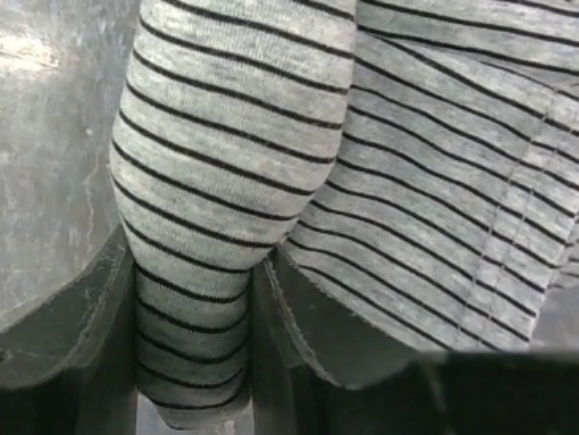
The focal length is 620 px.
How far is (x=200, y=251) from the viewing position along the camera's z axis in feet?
0.367

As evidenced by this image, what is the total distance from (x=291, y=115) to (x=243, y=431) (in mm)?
113

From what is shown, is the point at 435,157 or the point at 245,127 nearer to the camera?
the point at 245,127

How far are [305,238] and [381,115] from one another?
34 mm

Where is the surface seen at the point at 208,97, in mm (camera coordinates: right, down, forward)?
(-14, -20, 104)

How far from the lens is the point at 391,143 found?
0.142 meters

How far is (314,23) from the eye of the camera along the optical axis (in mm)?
100

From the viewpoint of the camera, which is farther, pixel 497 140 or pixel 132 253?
pixel 497 140

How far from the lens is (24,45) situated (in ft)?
0.437

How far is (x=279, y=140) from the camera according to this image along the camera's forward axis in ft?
0.349

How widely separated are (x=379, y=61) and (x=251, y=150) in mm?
45

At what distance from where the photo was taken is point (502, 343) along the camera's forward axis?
0.147m

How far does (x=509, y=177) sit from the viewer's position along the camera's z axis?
142mm

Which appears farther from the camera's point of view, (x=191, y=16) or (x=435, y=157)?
(x=435, y=157)

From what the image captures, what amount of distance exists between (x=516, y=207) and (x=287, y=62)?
2.71 inches

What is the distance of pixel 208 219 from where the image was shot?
11.0 cm

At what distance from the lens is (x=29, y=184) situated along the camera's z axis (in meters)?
0.146

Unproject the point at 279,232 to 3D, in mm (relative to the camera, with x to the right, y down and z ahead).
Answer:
(-2, 3, 117)

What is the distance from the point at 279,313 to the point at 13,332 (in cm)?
3.8

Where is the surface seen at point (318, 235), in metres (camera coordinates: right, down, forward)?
(0.006, 0.004, 0.151)

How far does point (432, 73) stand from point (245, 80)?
0.167ft
